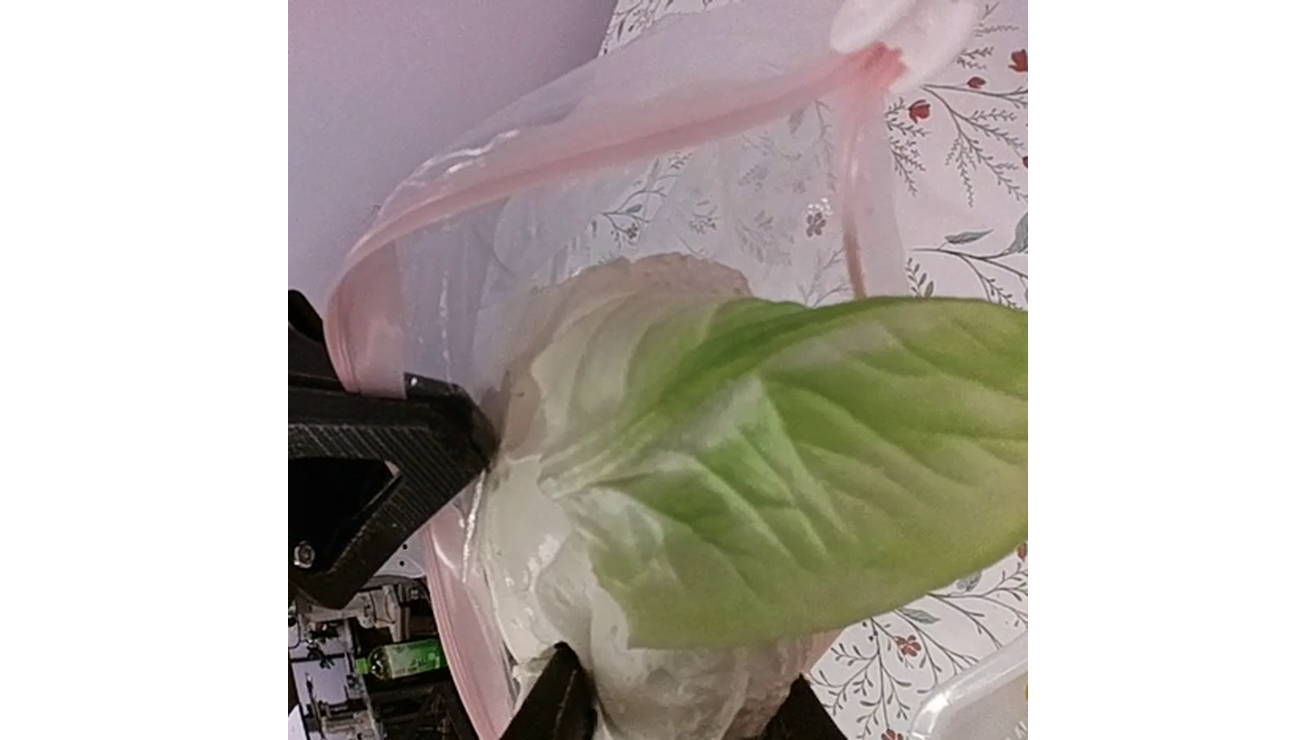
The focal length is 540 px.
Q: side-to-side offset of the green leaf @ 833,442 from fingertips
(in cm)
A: right: 2.0 centimeters
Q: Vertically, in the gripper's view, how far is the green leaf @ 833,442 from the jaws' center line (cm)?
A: up: 5.2 centimeters
